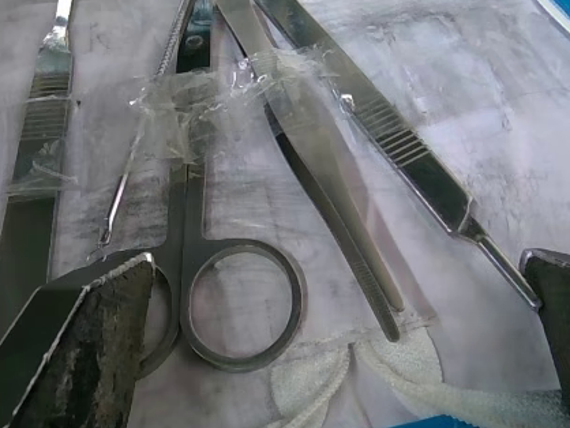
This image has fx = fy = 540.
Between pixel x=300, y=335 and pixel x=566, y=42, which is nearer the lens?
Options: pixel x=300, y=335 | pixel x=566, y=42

pixel x=300, y=335

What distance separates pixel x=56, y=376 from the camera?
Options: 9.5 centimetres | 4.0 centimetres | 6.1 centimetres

6.1 centimetres

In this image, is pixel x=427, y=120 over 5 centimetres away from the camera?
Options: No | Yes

Yes

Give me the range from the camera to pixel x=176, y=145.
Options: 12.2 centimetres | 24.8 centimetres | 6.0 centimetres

12.2 centimetres

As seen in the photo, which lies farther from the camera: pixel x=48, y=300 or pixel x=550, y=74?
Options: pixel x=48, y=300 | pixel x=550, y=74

pixel x=550, y=74

